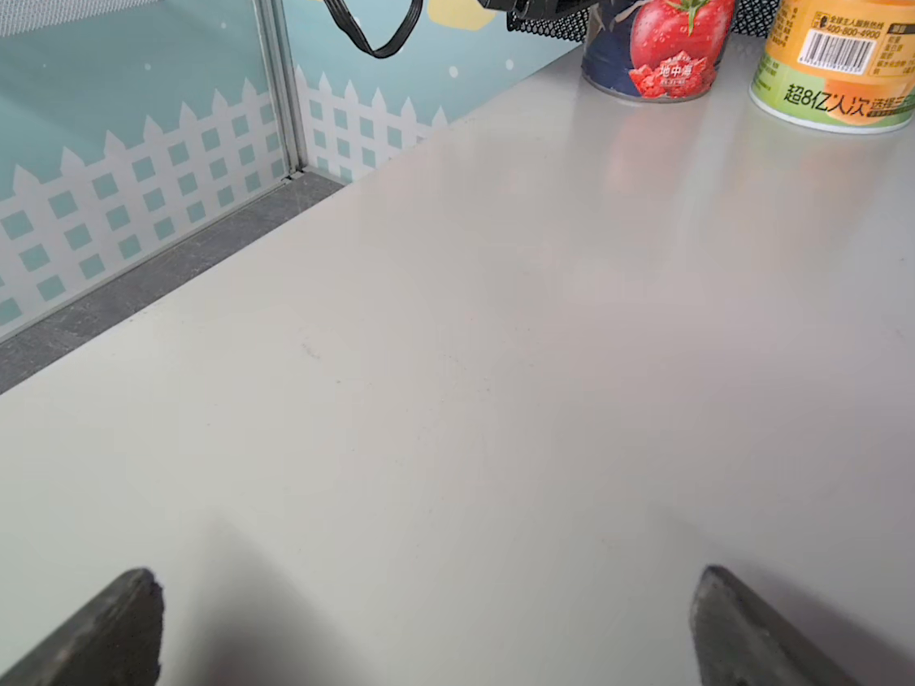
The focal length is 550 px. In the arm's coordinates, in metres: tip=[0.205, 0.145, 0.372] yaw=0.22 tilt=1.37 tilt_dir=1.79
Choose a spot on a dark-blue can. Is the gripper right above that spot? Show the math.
Dark-blue can: pixel (658, 28)
Spot straight below the gripper: (421, 651)
Offset right in the picture: about 0.122 m
Offset up in the picture: about 0.253 m
Picture right, in the arm's axes = (cos(yaw), sin(yaw)) = (cos(0.22), sin(0.22)) = (0.976, 0.218)
Picture up, in the arm's axes = (-sin(yaw), cos(yaw)) = (-0.218, 0.976)
Move = offset right * picture right + offset up * picture up = 0.122 * (0.976, 0.218) + 0.253 * (-0.218, 0.976) = (0.064, 0.274) m
Target = tip + move = (0.205, 0.145) + (0.064, 0.274) = (0.269, 0.419) m
Length of the move = sqrt(0.064^2 + 0.274^2) = 0.281 m
Lined up (within 0.02 m)? 0.281 >= 0.02, so no
